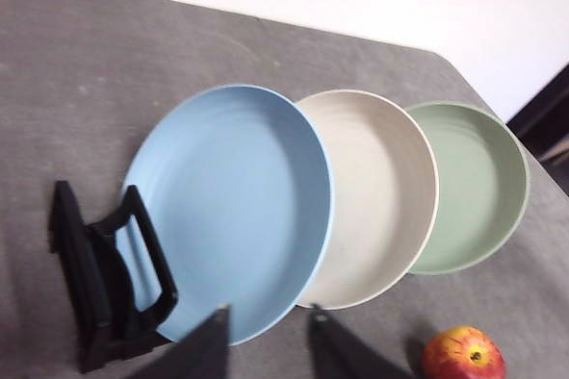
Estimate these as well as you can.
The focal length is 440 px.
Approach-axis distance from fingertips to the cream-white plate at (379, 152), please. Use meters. Around 0.282 meters to go.
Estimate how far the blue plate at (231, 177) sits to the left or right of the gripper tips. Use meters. Just about 0.032 meters left.
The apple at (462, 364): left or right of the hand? My answer: right.
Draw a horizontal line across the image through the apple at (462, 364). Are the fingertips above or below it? The fingertips appear above the apple at (462, 364) in the image.
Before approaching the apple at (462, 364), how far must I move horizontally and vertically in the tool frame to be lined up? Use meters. You'd move 0.181 meters right and 0.190 meters down.
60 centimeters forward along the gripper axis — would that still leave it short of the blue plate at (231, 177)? No.
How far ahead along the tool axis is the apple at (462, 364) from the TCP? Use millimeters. The apple at (462, 364): 228 millimeters.
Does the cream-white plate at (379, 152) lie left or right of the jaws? Should be right.
